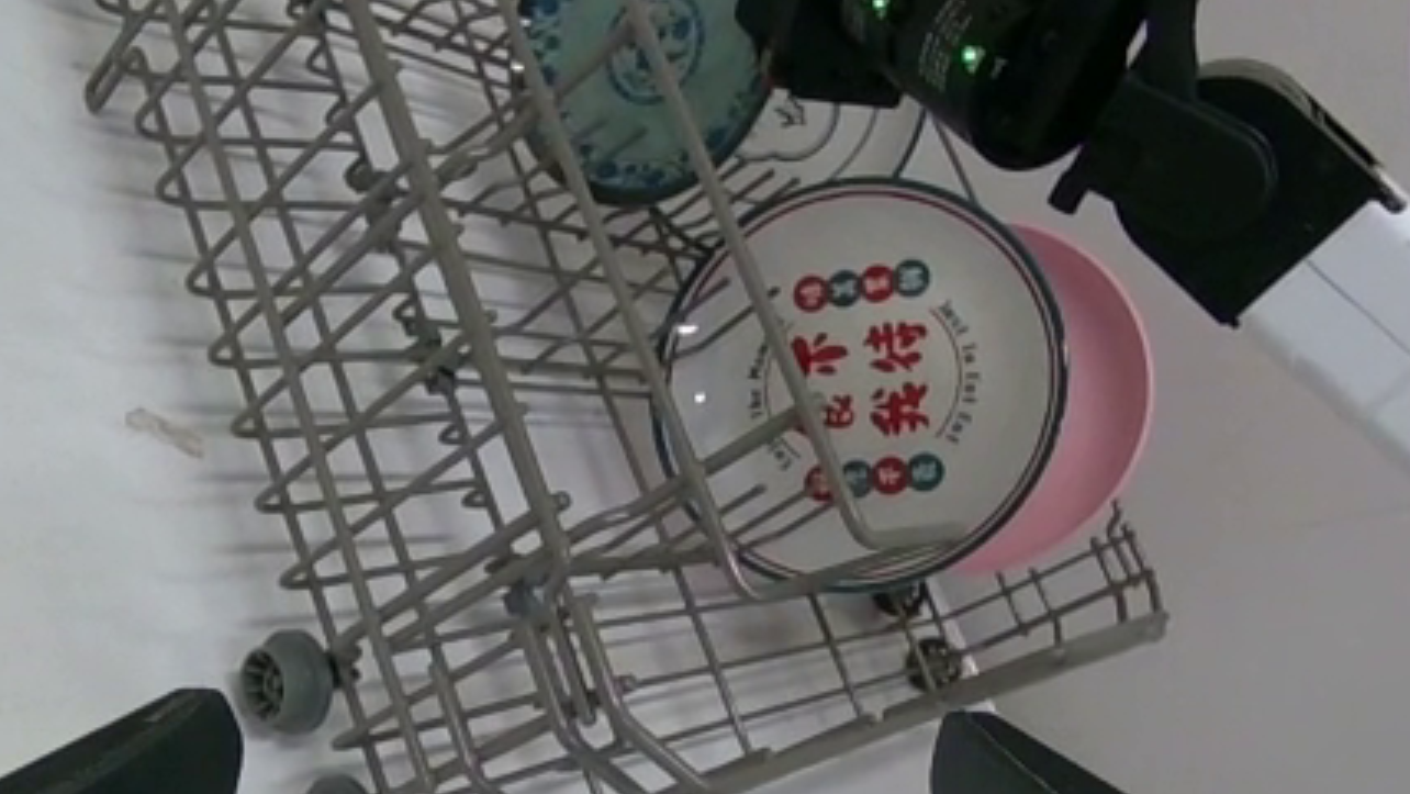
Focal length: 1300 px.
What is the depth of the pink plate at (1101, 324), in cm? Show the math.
Real size ≈ 16.2 cm
Opposite edges: (1043, 559), (1096, 257)
Size in the image = sqrt((1096 - 1043)^2 + (559 - 257)^2) = 307 px
Distance from the camera = focal length * real size / size in the image = 1300 * 16.2 / 307 = 68.6 cm
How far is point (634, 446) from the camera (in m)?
0.661
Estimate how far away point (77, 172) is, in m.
0.494
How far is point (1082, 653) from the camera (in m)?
0.682
